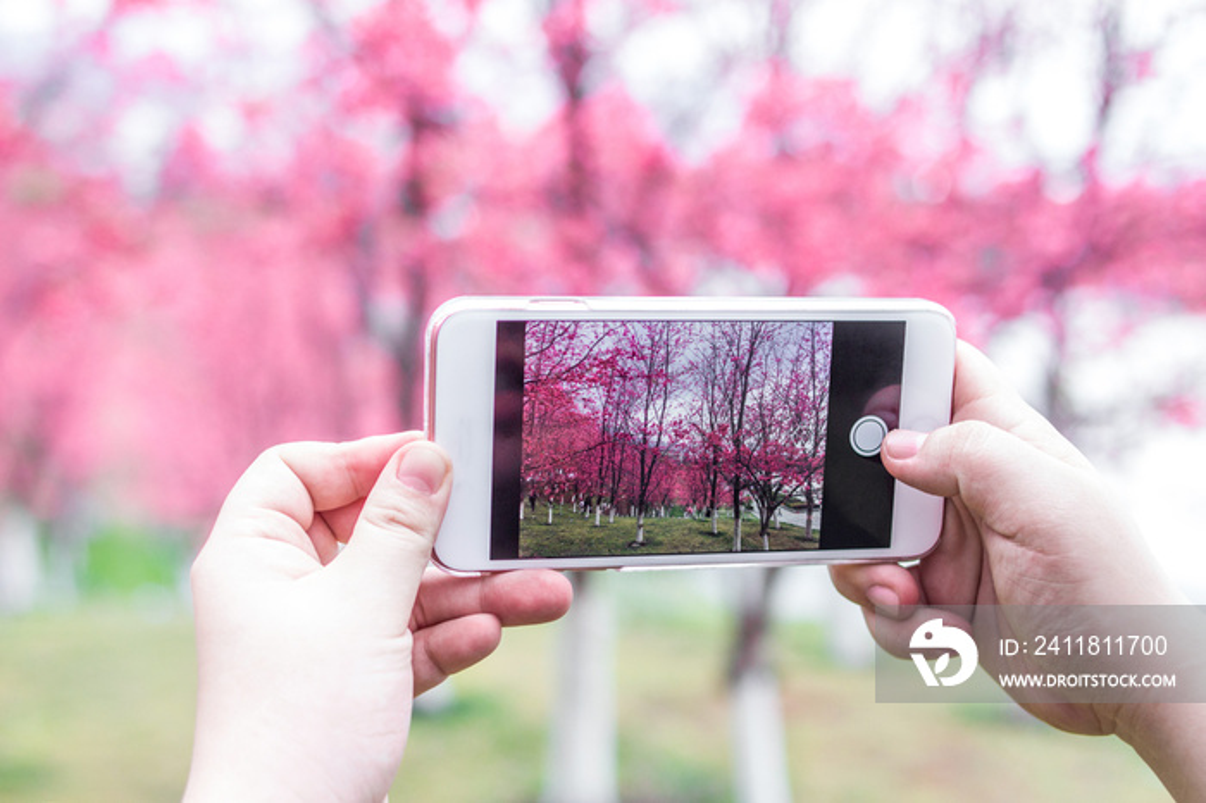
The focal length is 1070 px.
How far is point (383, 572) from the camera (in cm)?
27.3
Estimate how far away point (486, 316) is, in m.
0.300
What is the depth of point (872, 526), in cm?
32.8
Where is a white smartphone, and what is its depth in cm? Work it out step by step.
Location: (684, 428)
Opposite edges: (431, 438), (948, 423)
Size in pixels = √((948 − 431)² + (438 − 423)²) = 517 px
Real size ≈ 15.4 cm
Distance = focal length × real size ÷ size in pixels = 1070 × 15.4 ÷ 517 = 31.9 cm
